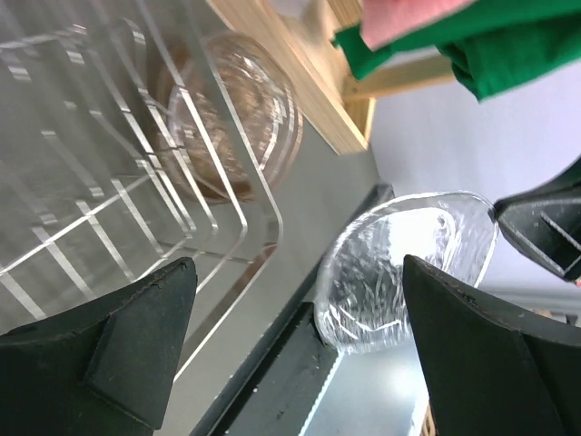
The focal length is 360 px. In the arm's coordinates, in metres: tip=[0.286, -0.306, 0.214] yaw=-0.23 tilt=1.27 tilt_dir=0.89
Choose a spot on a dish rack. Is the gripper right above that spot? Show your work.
Dish rack: pixel (95, 213)
Where the gripper would land: (85, 269)
Gap right in the image ~ 0.004 m
Gap up in the image ~ 0.042 m
Image right, in the arm's axes = (cos(yaw), sin(yaw)) = (cos(-0.23), sin(-0.23)) = (0.974, -0.228)
Image up, in the arm's axes = (-sin(yaw), cos(yaw)) = (0.228, 0.974)
Move = gap right * image right + gap up * image up = 0.004 * (0.974, -0.228) + 0.042 * (0.228, 0.974) = (0.013, 0.040) m
Goal = tip + move = (0.286, -0.306) + (0.013, 0.040) = (0.299, -0.266) m
Distance to move = sqrt(0.013**2 + 0.040**2) = 0.042 m
Lined up (within 0.02 m)? 0.042 >= 0.02, so no
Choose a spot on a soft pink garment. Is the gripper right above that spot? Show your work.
Soft pink garment: pixel (388, 18)
Where the gripper would land: (85, 269)
Gap right in the image ~ 0.144 m
Gap up in the image ~ 0.213 m
Image right, in the arm's axes = (cos(yaw), sin(yaw)) = (cos(-0.23), sin(-0.23)) = (0.974, -0.228)
Image up, in the arm's axes = (-sin(yaw), cos(yaw)) = (0.228, 0.974)
Move = gap right * image right + gap up * image up = 0.144 * (0.974, -0.228) + 0.213 * (0.228, 0.974) = (0.189, 0.175) m
Goal = tip + move = (0.286, -0.306) + (0.189, 0.175) = (0.475, -0.131) m
Distance to move = sqrt(0.189**2 + 0.175**2) = 0.258 m
Lined up (within 0.02 m)? 0.258 >= 0.02, so no
